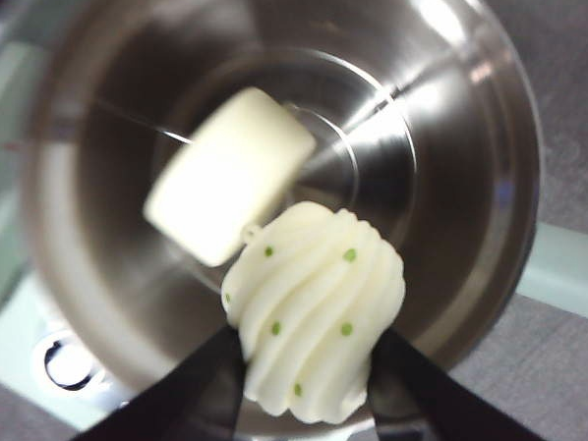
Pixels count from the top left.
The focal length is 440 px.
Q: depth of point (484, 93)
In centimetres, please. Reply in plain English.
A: 12.9 centimetres from the camera.
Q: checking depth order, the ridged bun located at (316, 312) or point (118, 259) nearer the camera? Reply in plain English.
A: Pretty sure it's the ridged bun located at (316, 312).
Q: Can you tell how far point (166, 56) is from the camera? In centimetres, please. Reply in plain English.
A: The depth is 14.7 centimetres.
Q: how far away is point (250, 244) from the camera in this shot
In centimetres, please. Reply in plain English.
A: Approximately 11.1 centimetres.
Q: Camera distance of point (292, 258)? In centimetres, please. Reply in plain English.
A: I'd say 10.5 centimetres.
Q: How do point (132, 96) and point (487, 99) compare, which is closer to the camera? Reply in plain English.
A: Point (487, 99).
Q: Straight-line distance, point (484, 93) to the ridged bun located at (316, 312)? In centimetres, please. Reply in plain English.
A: About 8.2 centimetres, straight-line.
